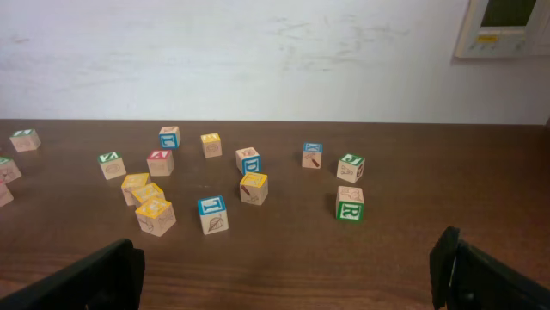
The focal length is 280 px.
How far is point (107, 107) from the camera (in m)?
0.629
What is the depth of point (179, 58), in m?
0.570
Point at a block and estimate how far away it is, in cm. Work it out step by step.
Location: (155, 214)
Endpoints: (150, 199), (163, 234)
Apparent size = sqrt((163 - 150)^2 + (234 - 199)^2) = 37 px
Actual size ≈ 4.5 cm
Distance from the camera = focal length * actual size / apparent size = 280 * 4.5 / 37 = 34.1 cm
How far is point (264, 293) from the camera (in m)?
0.264
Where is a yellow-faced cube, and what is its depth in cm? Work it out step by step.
Location: (210, 139)
Endpoints: (210, 133), (213, 155)
Apparent size = sqrt((213 - 210)^2 + (155 - 133)^2) = 22 px
Actual size ≈ 3.9 cm
Distance from the camera = focal length * actual size / apparent size = 280 * 3.9 / 22 = 49.6 cm
